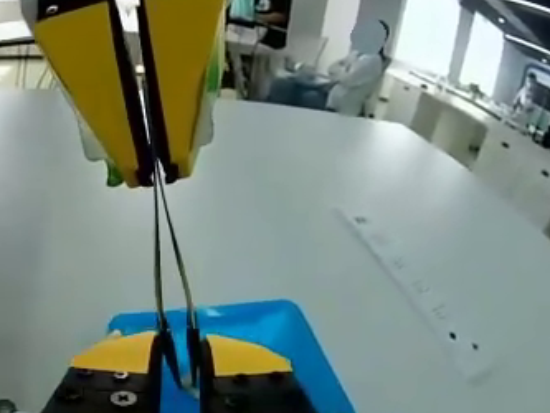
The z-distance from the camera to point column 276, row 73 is 96.1 inches.
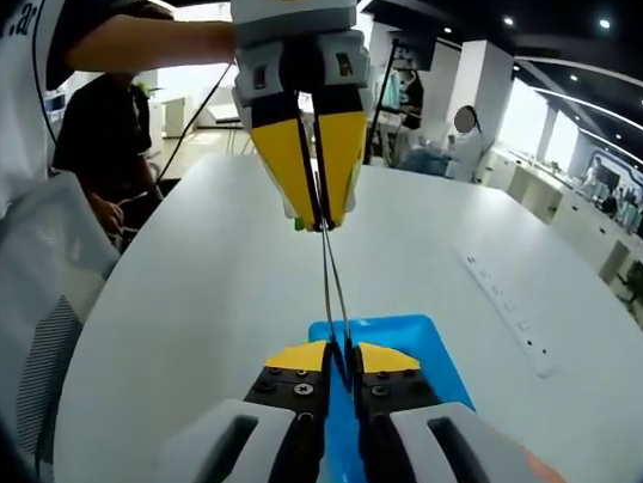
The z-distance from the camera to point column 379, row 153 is 88.4 inches.
